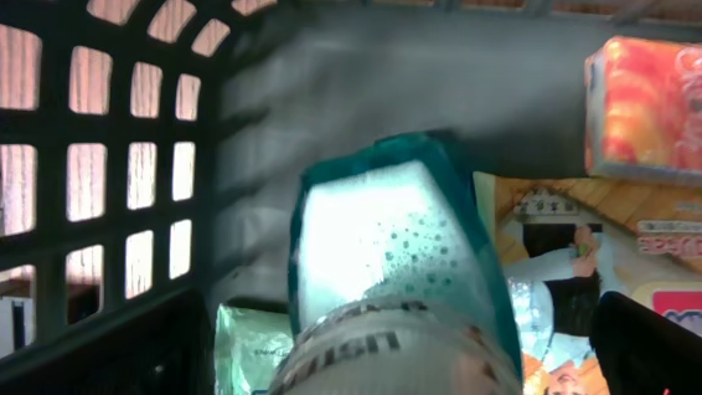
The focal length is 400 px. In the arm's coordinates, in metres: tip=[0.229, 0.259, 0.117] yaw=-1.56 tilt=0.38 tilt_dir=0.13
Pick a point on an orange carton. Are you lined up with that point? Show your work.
Orange carton: at (690, 101)
Spot straight below the gripper: (405, 225)
Offset right in the picture ≈ 0.109 m
Offset up in the picture ≈ 0.057 m
Picture right, in the arm's axes = (cos(yaw), sin(yaw)) = (cos(-1.56), sin(-1.56)) = (0.011, -1.000)
Picture up, in the arm's axes = (-sin(yaw), cos(yaw)) = (1.000, 0.011)
Move = offset right * picture right + offset up * picture up = 0.109 * (0.011, -1.000) + 0.057 * (1.000, 0.011) = (0.058, -0.108) m
New position = tip + move = (0.229, 0.259) + (0.058, -0.108) = (0.287, 0.151) m
Distance to move = sqrt(0.058^2 + (-0.108)^2) = 0.123 m
Lined up (within 0.02 m)? 0.123 >= 0.02, so no
